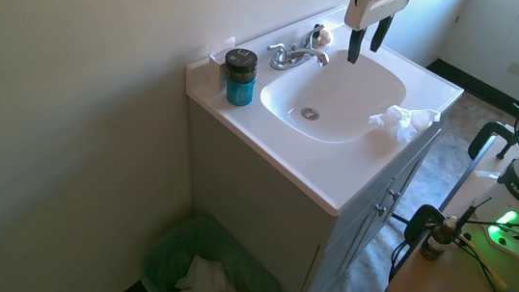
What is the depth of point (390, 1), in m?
0.762
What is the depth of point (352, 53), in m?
0.812
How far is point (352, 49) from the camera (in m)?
0.806
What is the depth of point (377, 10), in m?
0.742
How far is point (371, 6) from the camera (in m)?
0.721
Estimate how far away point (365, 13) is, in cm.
71.0
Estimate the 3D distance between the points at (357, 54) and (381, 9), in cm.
10.4
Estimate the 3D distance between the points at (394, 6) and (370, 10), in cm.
9.5
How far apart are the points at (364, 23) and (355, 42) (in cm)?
6.3
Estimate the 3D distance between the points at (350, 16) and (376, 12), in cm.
6.3
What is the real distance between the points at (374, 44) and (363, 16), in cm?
17.0
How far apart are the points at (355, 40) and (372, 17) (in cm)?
6.1
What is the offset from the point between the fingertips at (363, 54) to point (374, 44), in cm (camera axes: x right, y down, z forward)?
3.0, -2.5, 1.5
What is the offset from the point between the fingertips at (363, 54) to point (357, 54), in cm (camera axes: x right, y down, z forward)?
-2.3, 0.9, -5.1
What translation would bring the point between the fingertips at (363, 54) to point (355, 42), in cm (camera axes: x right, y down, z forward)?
-3.0, -1.3, -6.7
